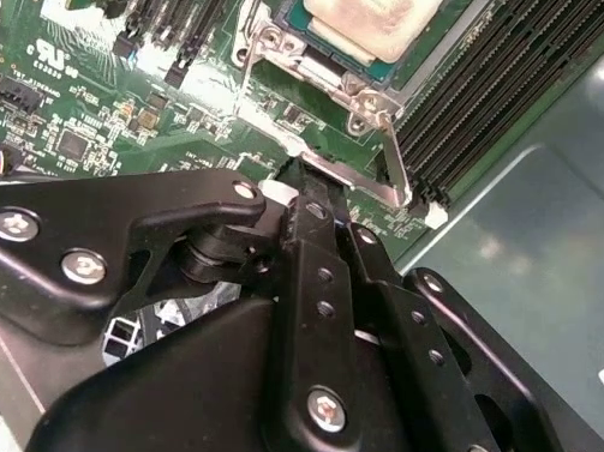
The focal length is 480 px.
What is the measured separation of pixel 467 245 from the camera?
21.2 cm

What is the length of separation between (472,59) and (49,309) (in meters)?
0.176

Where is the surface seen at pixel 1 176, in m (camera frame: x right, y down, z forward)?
(-0.129, -0.021, 0.196)

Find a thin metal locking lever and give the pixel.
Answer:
[394, 155]

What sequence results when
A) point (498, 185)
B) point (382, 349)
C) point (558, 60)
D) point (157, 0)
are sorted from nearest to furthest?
1. point (382, 349)
2. point (157, 0)
3. point (558, 60)
4. point (498, 185)

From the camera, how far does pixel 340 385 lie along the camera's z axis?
6.9 centimetres

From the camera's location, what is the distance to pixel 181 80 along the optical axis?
0.186m

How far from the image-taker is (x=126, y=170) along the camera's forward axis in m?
0.210

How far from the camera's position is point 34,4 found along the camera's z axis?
0.548 feet

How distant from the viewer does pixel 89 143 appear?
0.202m

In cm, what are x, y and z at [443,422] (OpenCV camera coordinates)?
(2.1, 2.9, 7.3)

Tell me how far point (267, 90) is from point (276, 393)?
0.149 metres

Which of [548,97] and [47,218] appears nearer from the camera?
[47,218]

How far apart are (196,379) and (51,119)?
171 millimetres

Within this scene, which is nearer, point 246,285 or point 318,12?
point 246,285

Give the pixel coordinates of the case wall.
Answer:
[568,258]

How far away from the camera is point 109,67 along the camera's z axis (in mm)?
182

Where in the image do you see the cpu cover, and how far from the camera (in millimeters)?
[286,54], 178 millimeters

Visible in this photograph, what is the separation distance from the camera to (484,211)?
0.212 meters

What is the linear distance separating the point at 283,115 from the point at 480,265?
102 mm
